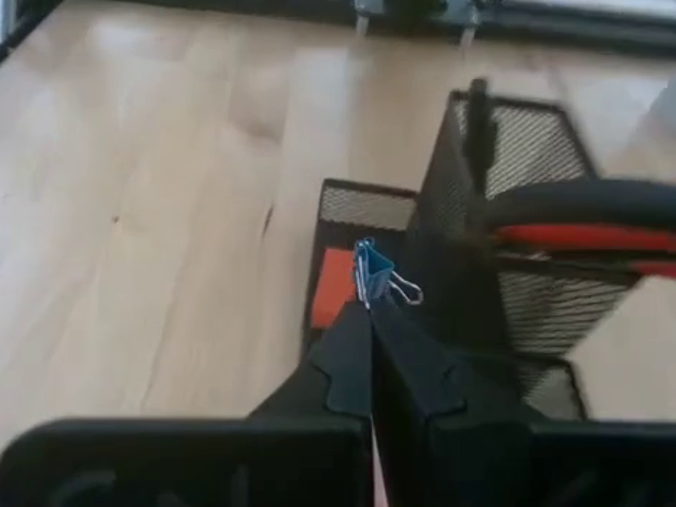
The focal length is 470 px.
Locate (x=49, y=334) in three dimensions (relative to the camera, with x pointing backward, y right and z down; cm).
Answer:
(-21.6, -13.6, 3.8)

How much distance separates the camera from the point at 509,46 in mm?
482

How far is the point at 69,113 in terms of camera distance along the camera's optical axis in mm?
327

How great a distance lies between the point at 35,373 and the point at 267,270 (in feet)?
0.39

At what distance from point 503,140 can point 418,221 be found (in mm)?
54

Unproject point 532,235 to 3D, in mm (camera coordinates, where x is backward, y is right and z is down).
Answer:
(-122, 50, -5)

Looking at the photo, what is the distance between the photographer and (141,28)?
1.375ft

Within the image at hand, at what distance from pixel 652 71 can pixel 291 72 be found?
0.37 meters

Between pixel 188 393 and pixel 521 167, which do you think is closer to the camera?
pixel 188 393

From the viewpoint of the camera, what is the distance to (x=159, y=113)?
0.34 meters

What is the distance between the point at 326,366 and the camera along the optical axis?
74 millimetres

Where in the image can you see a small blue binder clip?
[371,268]

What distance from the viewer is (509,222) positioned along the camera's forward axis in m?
0.13

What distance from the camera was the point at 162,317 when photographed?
23.0cm

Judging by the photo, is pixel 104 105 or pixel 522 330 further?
pixel 104 105

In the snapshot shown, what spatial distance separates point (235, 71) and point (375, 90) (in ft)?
0.39

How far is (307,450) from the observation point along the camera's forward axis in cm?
3.5

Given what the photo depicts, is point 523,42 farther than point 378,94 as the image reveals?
Yes
